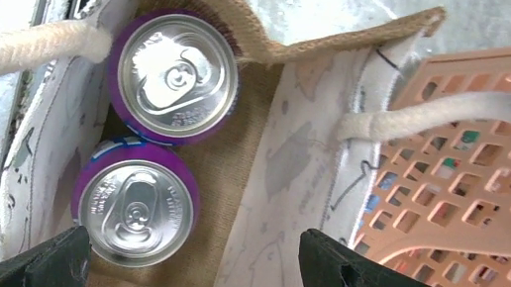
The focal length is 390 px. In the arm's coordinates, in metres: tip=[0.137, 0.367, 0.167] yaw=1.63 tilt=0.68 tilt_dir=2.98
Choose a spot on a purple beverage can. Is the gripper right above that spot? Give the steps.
Purple beverage can: at (137, 194)
Going straight down, the gripper lands at: (188, 202)
Offset right in the image: about -0.025 m
Offset up in the image: about 0.004 m
Image right, in the arm's axes = (cos(yaw), sin(yaw)) = (cos(1.63), sin(1.63)) = (-0.059, 0.998)
Image up, in the arm's axes = (-sin(yaw), cos(yaw)) = (-0.998, -0.059)
Move = offset right * image right + offset up * image up = -0.025 * (-0.059, 0.998) + 0.004 * (-0.998, -0.059) = (-0.003, -0.025) m
New position = tip + move = (0.137, 0.367) + (-0.003, -0.025) = (0.134, 0.342) m
Length of the move = sqrt((-0.003)^2 + (-0.025)^2) = 0.025 m
Lined up (within 0.02 m)? 0.025 >= 0.02, so no
